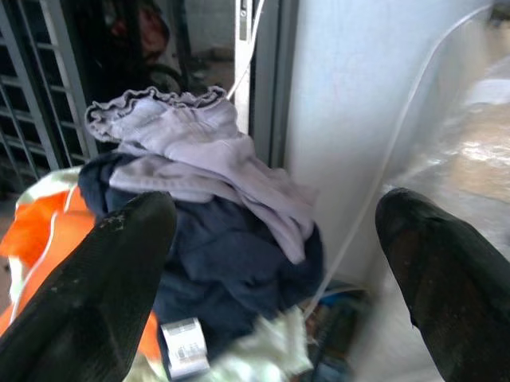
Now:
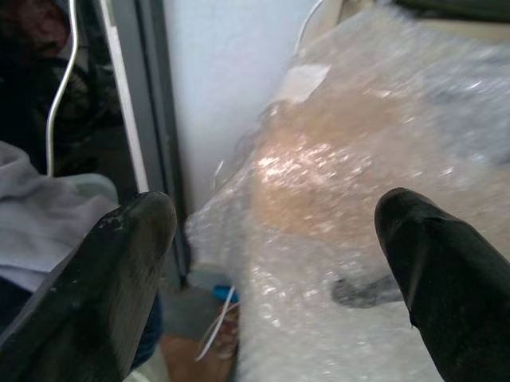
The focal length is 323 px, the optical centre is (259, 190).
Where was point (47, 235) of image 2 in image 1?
[271, 185]
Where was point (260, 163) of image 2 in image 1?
[464, 143]
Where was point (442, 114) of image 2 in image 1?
out of view
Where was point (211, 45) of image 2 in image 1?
[334, 60]
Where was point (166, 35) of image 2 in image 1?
[295, 49]
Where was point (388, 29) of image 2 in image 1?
out of view
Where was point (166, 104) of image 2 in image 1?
[283, 108]
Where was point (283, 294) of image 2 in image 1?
hidden
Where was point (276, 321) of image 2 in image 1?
hidden
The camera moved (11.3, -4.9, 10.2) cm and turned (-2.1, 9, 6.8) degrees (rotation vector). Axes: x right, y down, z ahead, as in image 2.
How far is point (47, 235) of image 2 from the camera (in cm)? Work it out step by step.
Same point in image 1: (271, 185)
Lens distortion: small
With the camera's turn undone = (271, 185) rotated by (2.1, -9, -6.8) degrees = (219, 175)
Shift in x = 219 − 47 = 172 px
Pixels from centre = 219 − 259 = -40 px
Depth = (focal length × move right − pixels from centre × move ahead) / shift = (323 × 11.3 − (-40) × 10.2) / 172 = (3649.9 − (-408)) / 172 = 4057.9 / 172 = 23.6 cm
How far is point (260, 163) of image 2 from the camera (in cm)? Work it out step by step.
Same point in image 1: (464, 143)
Lens distortion: small
With the camera's turn undone = (464, 143) rotated by (2.1, -9, -6.8) degrees = (393, 116)
Shift in x = 393 − 260 = 133 px
Pixels from centre = 393 − 259 = 134 px
Depth = (focal length × move right − pixels from centre × move ahead) / shift = (323 × 11.3 − 134 × 10.2) / 133 = (3649.9 − 1366.8) / 133 = 2283.1 / 133 = 17.2 cm
